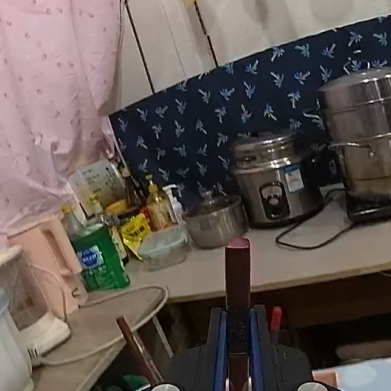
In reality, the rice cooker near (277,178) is 0.194 m wide.
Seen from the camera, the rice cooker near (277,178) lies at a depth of 1.044 m.
